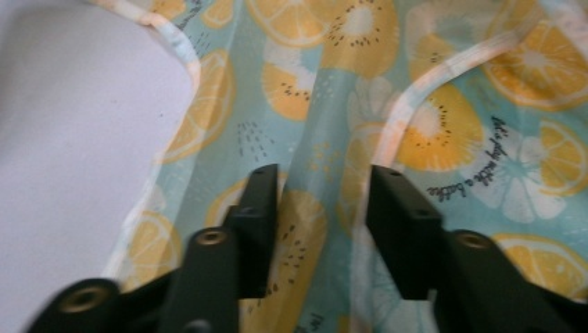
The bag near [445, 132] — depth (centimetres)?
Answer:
about 12.1 cm
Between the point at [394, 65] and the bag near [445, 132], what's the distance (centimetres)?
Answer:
about 3.5 cm
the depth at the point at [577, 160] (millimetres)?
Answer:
about 117 mm
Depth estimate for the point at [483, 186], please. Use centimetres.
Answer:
about 11.3 cm
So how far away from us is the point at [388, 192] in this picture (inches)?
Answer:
about 3.1 in
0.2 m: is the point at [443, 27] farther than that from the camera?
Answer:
nope
